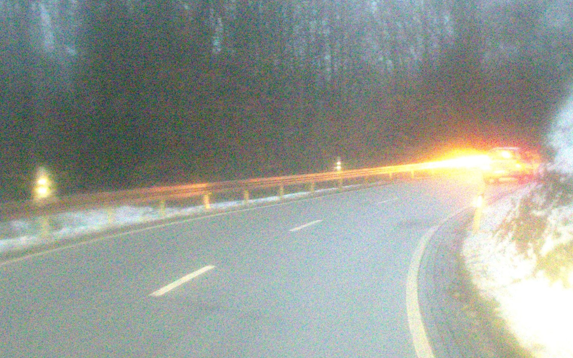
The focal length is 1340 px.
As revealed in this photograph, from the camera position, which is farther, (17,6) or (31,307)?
(17,6)

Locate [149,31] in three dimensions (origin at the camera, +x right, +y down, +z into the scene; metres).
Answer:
(-4.93, -5.28, 48.33)

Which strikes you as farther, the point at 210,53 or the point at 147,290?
the point at 210,53

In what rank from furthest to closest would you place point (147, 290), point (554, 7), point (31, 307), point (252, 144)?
point (252, 144) > point (554, 7) > point (147, 290) > point (31, 307)

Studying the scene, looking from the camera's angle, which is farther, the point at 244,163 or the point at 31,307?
the point at 244,163

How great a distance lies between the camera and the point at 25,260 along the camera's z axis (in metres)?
19.0

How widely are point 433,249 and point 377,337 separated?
1044 centimetres

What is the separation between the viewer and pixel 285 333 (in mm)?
11688

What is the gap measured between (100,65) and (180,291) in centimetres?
2736

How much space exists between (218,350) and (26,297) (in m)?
4.01

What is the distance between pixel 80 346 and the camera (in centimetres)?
1070

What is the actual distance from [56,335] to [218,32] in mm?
39769

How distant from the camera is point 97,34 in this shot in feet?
139

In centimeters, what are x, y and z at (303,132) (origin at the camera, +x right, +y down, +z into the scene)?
(81, -228, 6594)

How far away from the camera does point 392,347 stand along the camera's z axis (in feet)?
37.3

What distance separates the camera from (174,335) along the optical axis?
38.4 feet

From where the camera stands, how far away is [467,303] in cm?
1431

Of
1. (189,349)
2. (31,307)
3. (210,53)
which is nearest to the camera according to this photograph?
(189,349)

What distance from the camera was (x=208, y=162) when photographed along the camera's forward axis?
49347 mm

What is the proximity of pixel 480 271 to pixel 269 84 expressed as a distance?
42492 mm

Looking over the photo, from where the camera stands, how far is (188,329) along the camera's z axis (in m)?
12.0

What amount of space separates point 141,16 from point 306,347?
31.5m

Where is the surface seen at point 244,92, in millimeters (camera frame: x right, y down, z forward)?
(-1720, -3472, 54122)
